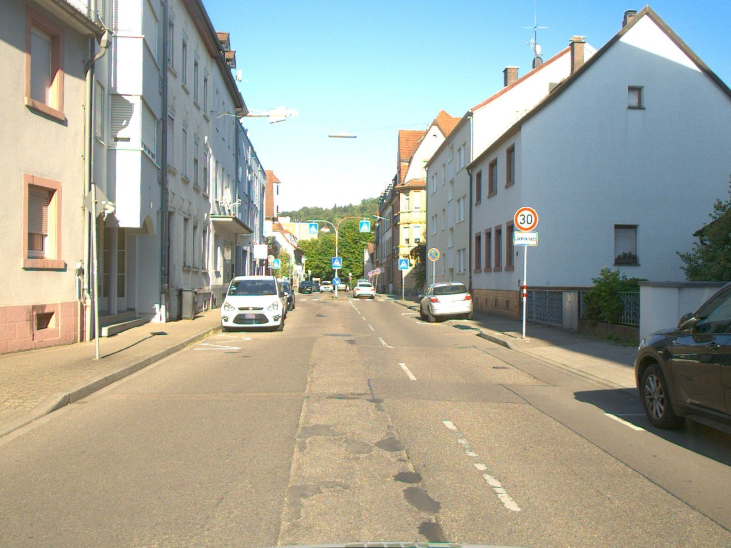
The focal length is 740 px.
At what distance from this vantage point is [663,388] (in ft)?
26.0

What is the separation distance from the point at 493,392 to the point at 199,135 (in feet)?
77.6

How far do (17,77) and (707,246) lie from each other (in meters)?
16.0

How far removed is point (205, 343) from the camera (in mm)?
17999

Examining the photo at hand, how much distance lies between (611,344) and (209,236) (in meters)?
21.5

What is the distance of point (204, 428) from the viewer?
7.42 metres

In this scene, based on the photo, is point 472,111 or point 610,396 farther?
point 472,111

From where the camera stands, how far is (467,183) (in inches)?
1542

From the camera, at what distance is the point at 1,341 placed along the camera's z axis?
13.2 m

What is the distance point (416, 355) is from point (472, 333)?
25.6ft

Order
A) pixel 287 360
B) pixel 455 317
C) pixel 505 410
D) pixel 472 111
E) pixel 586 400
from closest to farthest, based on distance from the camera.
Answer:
pixel 505 410
pixel 586 400
pixel 287 360
pixel 455 317
pixel 472 111

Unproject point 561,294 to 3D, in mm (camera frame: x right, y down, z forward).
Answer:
(5963, 596, 22414)

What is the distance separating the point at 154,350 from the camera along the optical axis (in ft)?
48.1

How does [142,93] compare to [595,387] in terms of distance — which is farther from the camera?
[142,93]

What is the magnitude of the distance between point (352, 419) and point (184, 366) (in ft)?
19.7

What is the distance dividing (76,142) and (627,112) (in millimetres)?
20350

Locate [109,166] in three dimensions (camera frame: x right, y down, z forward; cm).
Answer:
(-651, -260, 1876)

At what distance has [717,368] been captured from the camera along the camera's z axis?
6.68 metres

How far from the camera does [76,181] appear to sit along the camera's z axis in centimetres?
1606

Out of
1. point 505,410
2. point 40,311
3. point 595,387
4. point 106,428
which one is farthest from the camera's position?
point 40,311

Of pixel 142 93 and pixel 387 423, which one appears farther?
pixel 142 93

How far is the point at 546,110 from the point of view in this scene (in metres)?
27.6

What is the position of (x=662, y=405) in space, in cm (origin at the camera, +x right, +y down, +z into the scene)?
(322, 136, 800)
